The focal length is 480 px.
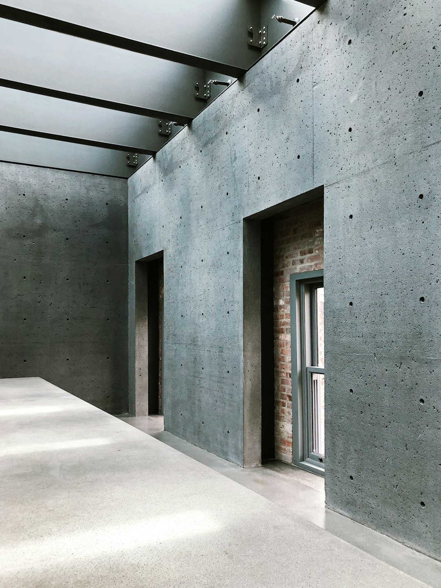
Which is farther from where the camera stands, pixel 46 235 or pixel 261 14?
pixel 46 235

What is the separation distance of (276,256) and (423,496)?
284 centimetres

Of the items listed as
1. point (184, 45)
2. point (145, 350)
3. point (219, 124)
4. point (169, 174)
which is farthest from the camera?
point (145, 350)

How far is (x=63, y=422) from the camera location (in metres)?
2.88

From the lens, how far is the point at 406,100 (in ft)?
9.36

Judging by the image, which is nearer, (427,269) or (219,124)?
(427,269)

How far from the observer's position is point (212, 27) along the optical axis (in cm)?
418

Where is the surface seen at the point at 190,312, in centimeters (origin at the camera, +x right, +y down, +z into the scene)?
(-35, 22, 574)

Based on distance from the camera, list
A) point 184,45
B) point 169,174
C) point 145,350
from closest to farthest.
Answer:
point 184,45 < point 169,174 < point 145,350

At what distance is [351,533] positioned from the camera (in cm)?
304

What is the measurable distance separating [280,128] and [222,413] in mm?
2838

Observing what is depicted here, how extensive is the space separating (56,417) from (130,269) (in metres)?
5.07

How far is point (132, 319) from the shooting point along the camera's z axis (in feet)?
25.6

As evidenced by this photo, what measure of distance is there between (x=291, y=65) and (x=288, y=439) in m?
3.40

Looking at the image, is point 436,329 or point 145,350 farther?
point 145,350

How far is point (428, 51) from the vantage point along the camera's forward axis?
2.72 meters

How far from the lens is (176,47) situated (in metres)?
4.14

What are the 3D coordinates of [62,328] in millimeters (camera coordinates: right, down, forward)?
(-2426, 523, 7430)

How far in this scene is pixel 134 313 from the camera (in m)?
7.74

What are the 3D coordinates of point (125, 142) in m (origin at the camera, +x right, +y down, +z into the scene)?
(-1.25, -2.00, 6.40)

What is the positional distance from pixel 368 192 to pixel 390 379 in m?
1.19

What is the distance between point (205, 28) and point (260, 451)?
3902 mm

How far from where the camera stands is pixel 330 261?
3.45 meters
